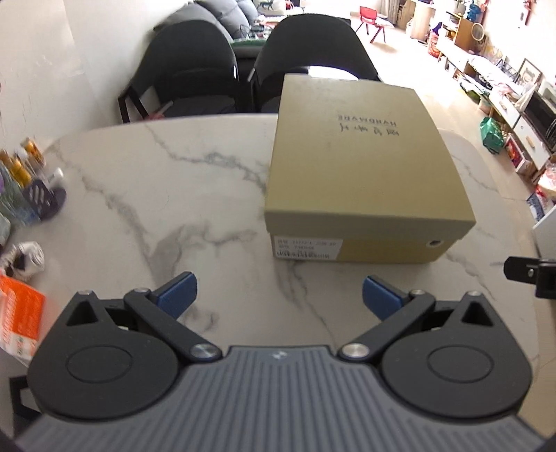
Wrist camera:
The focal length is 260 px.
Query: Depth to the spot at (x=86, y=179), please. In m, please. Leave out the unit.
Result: 0.436
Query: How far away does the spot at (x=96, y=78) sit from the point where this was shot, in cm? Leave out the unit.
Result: 67.9
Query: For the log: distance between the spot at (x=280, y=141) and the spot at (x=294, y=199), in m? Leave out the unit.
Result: 0.089
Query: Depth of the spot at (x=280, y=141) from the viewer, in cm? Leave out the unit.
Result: 30.4
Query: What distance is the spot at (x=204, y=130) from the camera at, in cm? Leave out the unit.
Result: 49.7
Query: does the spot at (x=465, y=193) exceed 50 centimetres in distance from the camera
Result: No
